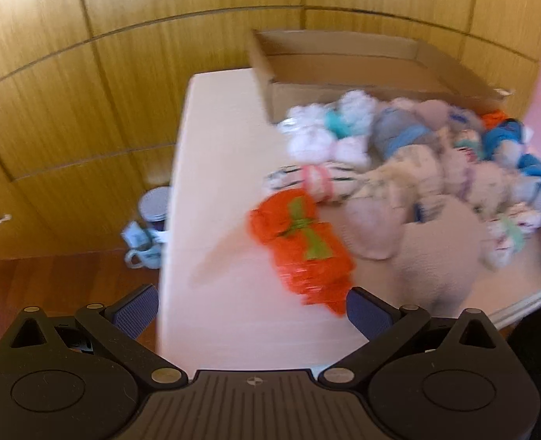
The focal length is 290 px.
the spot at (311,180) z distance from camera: 19.3 cm.
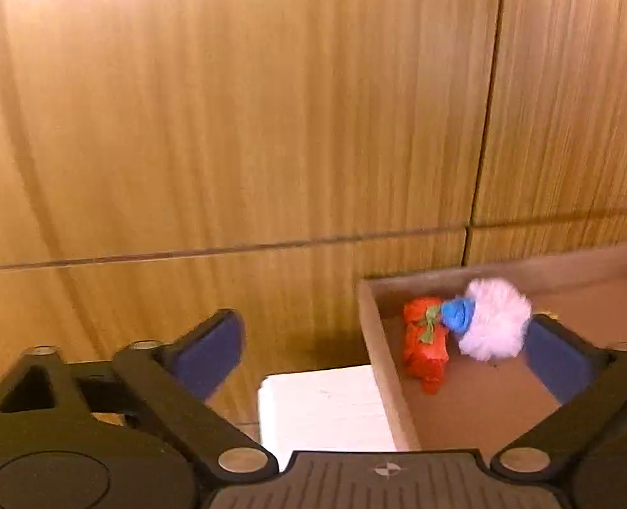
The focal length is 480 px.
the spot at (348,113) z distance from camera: 31.6 cm.
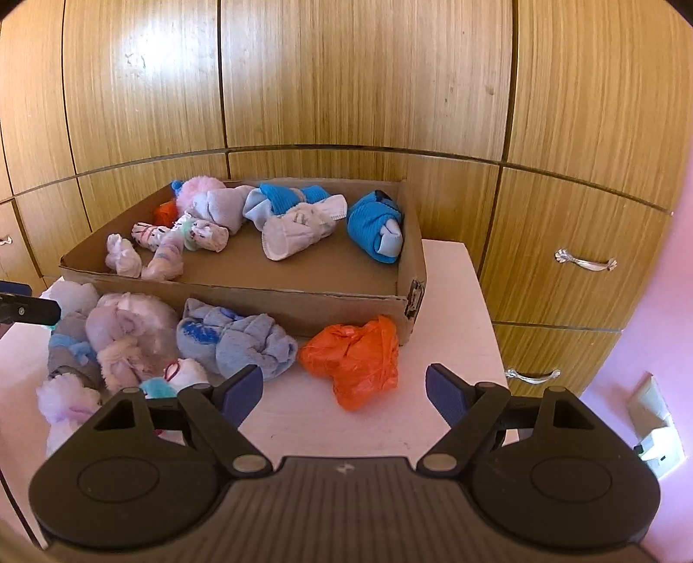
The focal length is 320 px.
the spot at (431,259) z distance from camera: 30.5 cm.
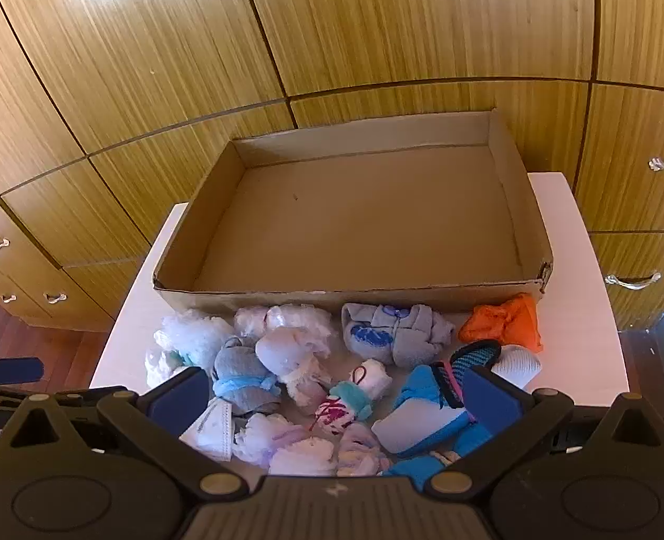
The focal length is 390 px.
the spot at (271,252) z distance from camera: 37.1 cm.
